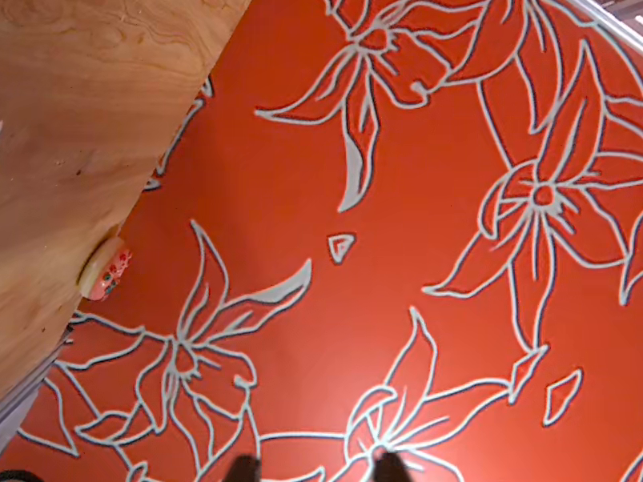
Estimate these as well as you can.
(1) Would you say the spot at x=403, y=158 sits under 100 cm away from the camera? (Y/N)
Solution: Y
